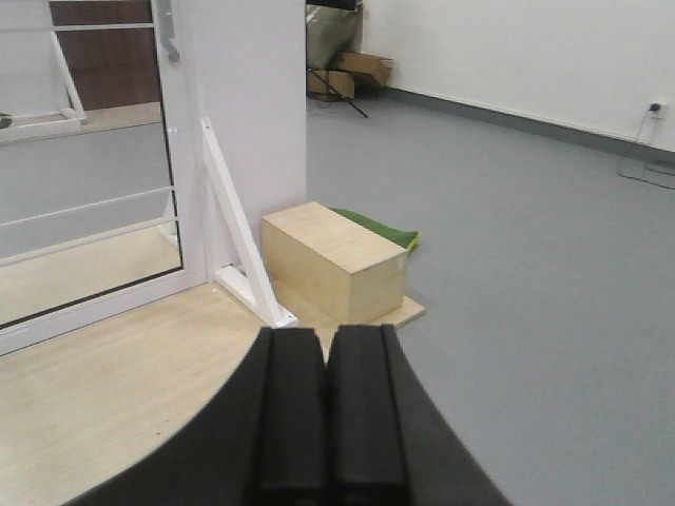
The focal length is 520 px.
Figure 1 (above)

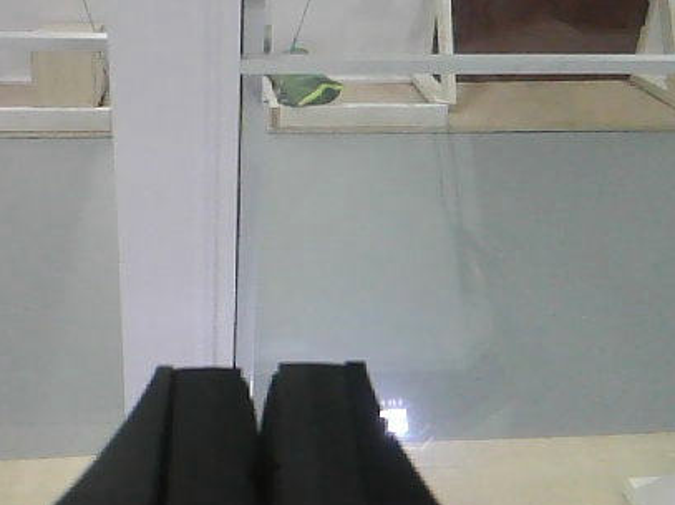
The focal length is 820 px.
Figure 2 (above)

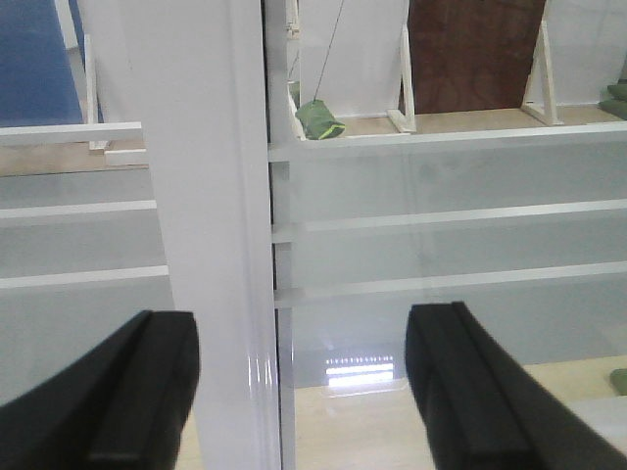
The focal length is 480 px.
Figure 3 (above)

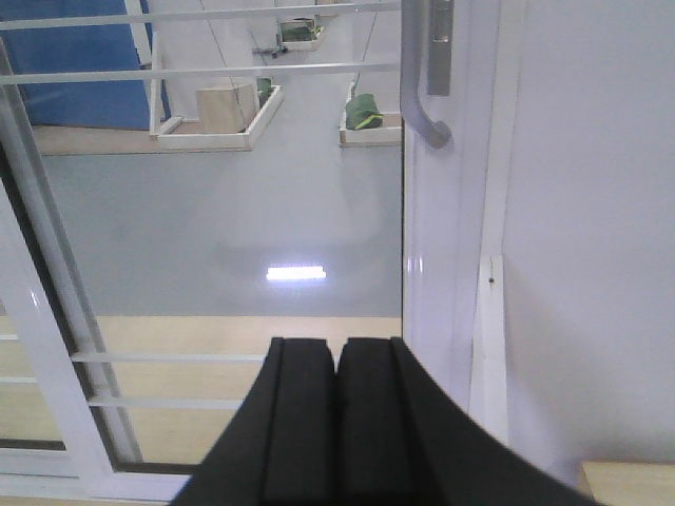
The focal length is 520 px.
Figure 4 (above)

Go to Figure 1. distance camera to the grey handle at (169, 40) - 5 ft
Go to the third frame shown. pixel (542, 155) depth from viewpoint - 1 ft
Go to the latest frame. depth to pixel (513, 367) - 3 ft
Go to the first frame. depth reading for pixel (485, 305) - 6 ft
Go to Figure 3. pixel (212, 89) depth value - 1 ft
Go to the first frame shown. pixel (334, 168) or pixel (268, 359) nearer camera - Pixel (268, 359)
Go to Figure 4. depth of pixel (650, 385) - 3 ft
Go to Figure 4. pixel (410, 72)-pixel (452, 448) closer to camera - Pixel (452, 448)
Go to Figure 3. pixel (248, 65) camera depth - 1 ft
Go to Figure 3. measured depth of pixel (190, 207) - 1 ft
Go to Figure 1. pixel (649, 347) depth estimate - 5 ft
